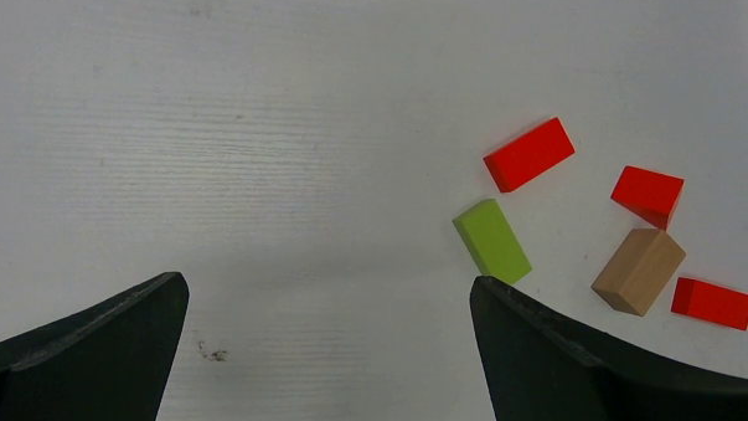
Query: Suppose I rotate this shot 90° counterclockwise to make it portrait. Will the plain tan wooden block at pixel (x=641, y=266) sit higher or lower in the frame than the lime green block at pixel (x=484, y=229)?
Result: Higher.
Query: Starting at the lime green block at pixel (x=484, y=229) and applying the offset to the plain tan wooden block at pixel (x=641, y=266) twice, on which side of the plain tan wooden block at pixel (x=641, y=266) do you land, right or left?
Result: Right.
